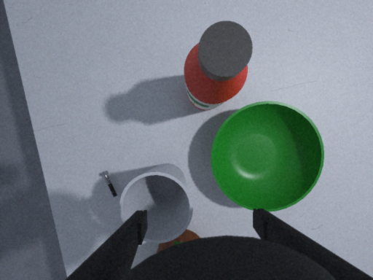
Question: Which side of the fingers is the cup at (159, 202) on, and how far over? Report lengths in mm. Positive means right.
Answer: -43

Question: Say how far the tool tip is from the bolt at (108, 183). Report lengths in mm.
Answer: 167

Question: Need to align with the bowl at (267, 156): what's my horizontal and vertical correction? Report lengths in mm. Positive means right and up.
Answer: [97, 28]

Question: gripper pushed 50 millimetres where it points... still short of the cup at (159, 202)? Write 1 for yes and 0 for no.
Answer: 1

